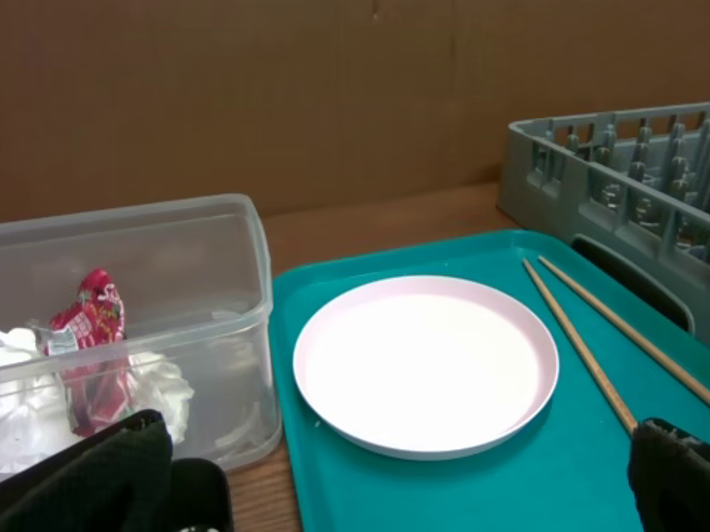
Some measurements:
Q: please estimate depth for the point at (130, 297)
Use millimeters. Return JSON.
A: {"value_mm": 411}
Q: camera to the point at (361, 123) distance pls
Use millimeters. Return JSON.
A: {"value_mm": 595}
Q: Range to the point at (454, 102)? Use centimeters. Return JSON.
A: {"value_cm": 61.1}
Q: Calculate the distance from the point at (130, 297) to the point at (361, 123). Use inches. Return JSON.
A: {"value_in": 13.1}
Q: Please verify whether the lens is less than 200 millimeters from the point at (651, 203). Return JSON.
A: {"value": false}
